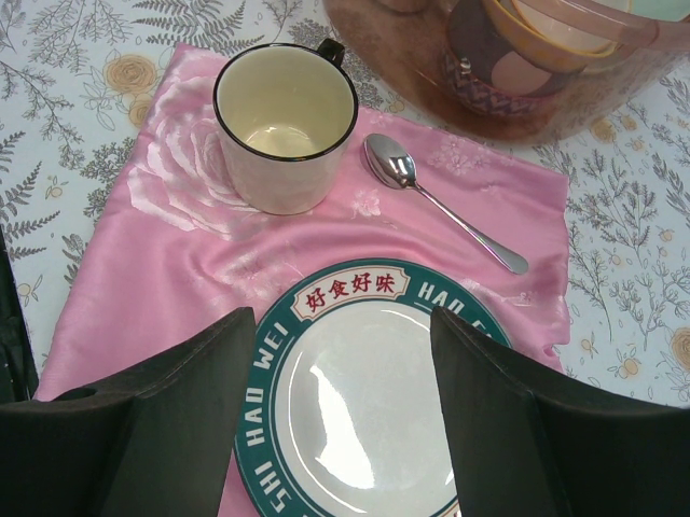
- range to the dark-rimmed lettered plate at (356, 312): 30.3 centimeters
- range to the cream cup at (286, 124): 33.6 centimeters
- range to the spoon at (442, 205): 35.2 centimeters
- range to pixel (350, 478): 26.8 centimeters
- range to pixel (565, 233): 36.2 centimeters
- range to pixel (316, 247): 31.2 centimeters
